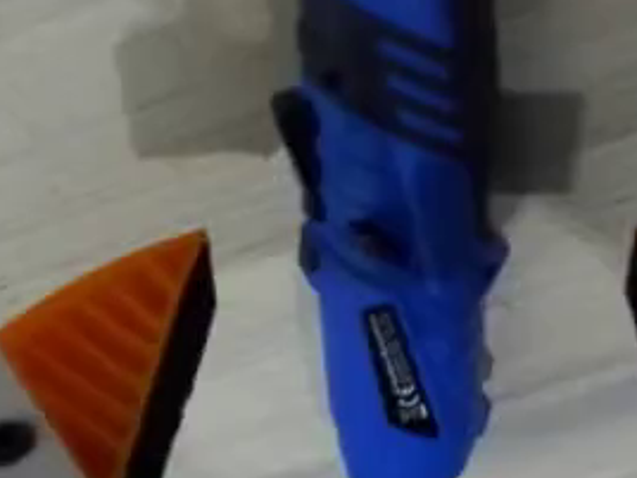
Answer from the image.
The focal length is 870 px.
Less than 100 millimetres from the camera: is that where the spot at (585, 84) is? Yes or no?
No
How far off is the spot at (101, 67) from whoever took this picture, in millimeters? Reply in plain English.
The range from the camera to the spot at (101, 67) is 237 millimetres.
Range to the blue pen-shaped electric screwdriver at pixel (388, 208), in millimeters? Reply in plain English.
From the lens, the blue pen-shaped electric screwdriver at pixel (388, 208) is about 212 millimetres away.
